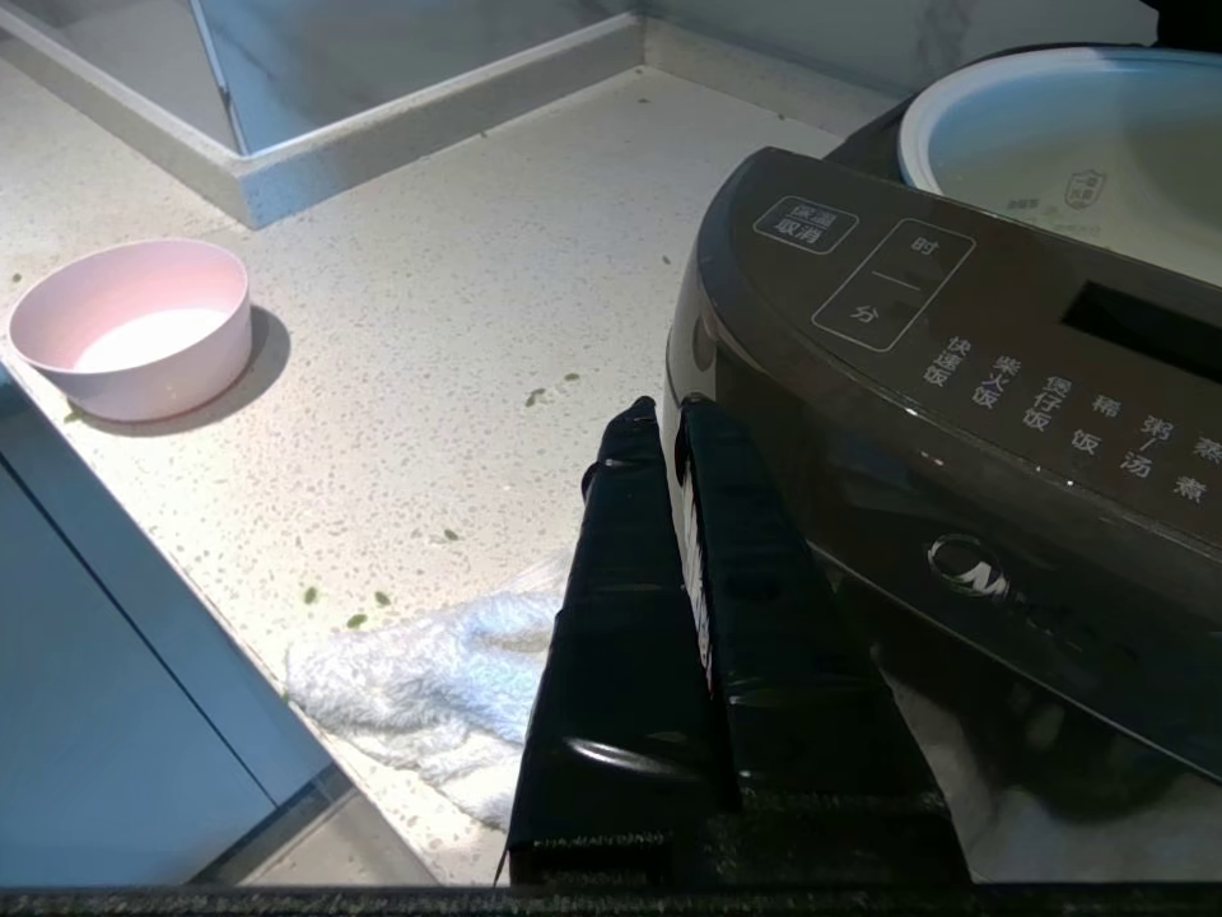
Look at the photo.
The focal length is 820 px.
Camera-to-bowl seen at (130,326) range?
47.9 centimetres
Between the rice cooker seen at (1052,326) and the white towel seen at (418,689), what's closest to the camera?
the rice cooker
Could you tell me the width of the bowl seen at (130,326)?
11.5 centimetres
